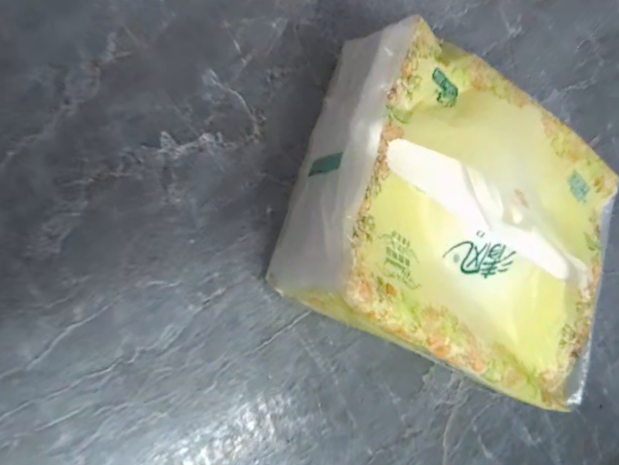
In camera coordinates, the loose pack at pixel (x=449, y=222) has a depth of 21.1 cm.
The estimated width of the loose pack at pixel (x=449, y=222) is 12.5 cm.
